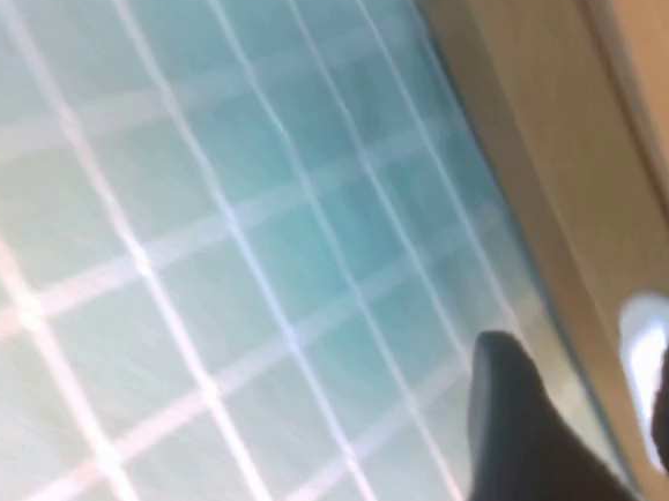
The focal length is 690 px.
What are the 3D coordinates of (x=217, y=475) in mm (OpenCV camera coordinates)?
(-39, 75, 233)

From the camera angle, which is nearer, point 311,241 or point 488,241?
point 311,241

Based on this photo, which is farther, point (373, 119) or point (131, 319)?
point (373, 119)

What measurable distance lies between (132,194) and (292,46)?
103 mm

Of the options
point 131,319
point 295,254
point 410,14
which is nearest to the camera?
point 131,319

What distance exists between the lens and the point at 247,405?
9.70 inches

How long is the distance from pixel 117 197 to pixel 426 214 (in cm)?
15.0

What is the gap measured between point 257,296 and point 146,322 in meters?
0.045

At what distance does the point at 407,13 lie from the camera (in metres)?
0.350

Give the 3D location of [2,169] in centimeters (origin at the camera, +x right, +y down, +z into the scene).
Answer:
(-10.1, -2.5, 21.3)

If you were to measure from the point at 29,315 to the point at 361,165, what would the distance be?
0.510ft

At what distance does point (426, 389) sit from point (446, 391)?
0.47 inches

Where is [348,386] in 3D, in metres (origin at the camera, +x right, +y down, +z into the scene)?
(0.006, 0.054, 0.277)

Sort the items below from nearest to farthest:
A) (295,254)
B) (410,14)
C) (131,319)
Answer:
(131,319) → (295,254) → (410,14)

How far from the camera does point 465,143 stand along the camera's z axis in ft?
1.173

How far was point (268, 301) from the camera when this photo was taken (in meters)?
0.262

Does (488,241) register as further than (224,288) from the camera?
Yes

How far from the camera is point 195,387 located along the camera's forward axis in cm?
23.6

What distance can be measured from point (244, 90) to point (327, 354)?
0.110m

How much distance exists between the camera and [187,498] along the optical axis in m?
0.224

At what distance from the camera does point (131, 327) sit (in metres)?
0.227

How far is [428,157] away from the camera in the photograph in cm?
33.8

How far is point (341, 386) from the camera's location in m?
0.275
